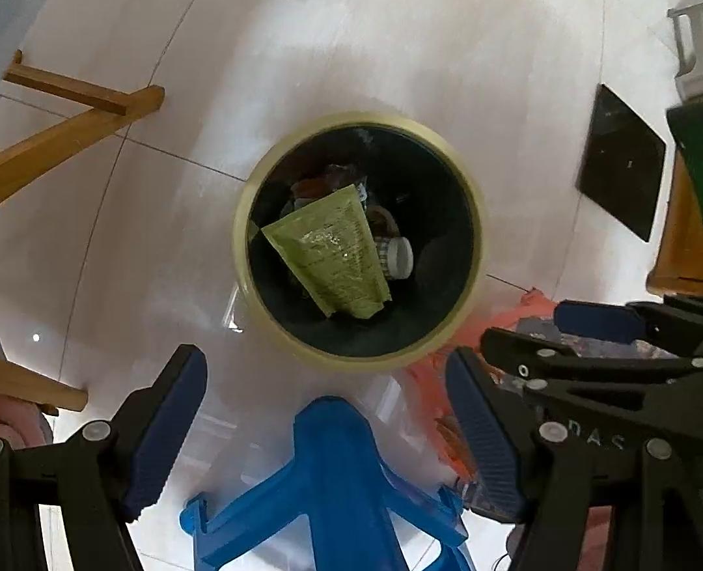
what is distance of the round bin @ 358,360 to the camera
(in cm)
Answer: I'd estimate 37.6 cm.
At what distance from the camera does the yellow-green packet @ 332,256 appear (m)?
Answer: It's 0.471 m away.
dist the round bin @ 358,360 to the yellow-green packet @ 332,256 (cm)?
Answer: Best guess: 14.5 cm.
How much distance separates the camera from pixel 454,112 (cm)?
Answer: The depth is 62.3 cm.
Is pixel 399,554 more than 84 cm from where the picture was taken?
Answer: nope
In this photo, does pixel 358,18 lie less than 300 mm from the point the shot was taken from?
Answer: nope
